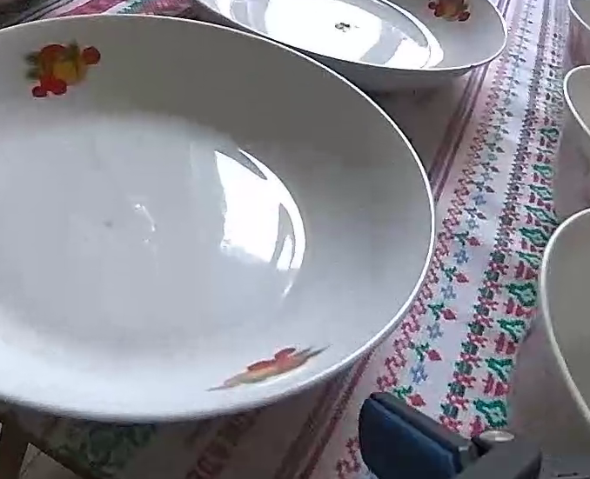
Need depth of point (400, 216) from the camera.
Approximately 198 millimetres
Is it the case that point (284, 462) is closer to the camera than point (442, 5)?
Yes
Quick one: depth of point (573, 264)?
Approximately 177 millimetres
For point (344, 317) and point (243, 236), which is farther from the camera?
Point (243, 236)
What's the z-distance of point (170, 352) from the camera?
Approximately 171 millimetres
